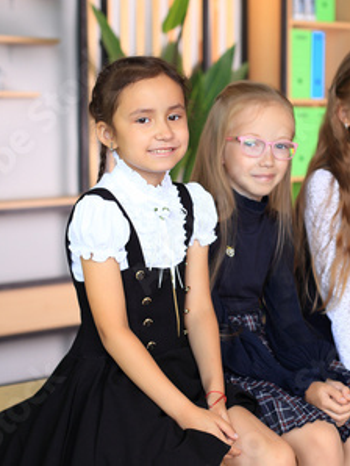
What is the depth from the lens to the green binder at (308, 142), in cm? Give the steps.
Edge pixels: (304, 106), (301, 179)
Physical span across the line of sight ≈ 33.0 cm
Span in the image = √((304 − 301)² + (179 − 106)²) = 73 px
Focal length ≈ 890 px
Distance from the camera = focal length × physical span / span in the image = 890 × 33.0 / 73 = 402.3 cm
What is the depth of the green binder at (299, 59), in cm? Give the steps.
Edge pixels: (300, 28), (300, 99)
Physical span across the line of sight ≈ 31.6 cm
Span in the image = 99 − 28 = 71 px
Distance from the camera = focal length × physical span / span in the image = 890 × 31.6 / 71 = 396.1 cm
